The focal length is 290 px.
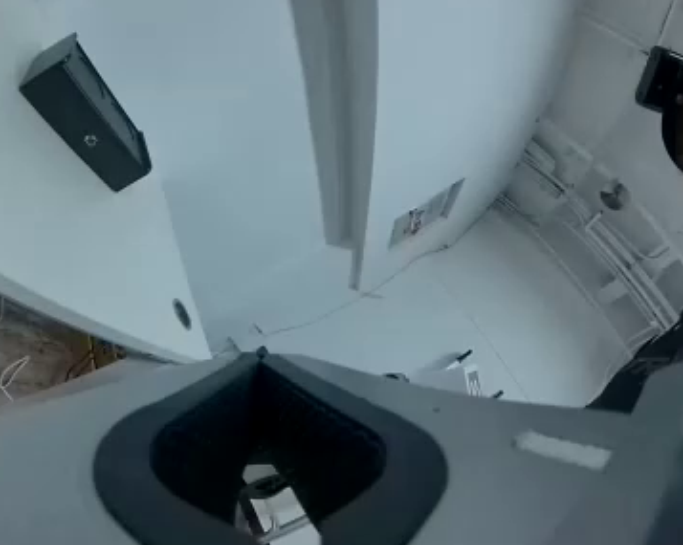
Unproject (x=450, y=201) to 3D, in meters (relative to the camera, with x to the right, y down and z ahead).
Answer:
(0.655, -0.396, 1.714)

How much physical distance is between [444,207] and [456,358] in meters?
1.004

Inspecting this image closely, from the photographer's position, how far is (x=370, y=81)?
70.8 centimetres

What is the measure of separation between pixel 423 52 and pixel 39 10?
95.4 cm

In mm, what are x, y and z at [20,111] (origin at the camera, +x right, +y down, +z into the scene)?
(-350, -172, 157)

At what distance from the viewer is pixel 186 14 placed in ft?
1.335

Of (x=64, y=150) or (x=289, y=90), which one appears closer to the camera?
(x=64, y=150)

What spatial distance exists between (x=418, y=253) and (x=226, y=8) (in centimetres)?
189.8

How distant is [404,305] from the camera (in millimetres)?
2148

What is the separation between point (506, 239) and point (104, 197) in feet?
8.410

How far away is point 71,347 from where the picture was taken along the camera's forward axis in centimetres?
87.8

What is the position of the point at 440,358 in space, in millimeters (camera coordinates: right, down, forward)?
(677, 580, 2019)

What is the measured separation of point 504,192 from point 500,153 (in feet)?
2.266

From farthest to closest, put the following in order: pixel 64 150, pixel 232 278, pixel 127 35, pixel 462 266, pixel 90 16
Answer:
1. pixel 462 266
2. pixel 232 278
3. pixel 127 35
4. pixel 90 16
5. pixel 64 150

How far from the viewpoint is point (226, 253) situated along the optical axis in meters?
1.158

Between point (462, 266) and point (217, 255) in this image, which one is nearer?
point (217, 255)

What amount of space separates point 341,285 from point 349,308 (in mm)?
183

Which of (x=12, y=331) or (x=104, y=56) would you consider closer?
(x=104, y=56)

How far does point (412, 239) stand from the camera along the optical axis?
6.021 ft

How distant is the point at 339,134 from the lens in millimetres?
975

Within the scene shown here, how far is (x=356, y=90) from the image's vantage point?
786 millimetres

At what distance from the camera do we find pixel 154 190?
2.011 ft

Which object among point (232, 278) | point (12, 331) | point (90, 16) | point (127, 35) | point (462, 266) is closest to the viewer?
point (90, 16)
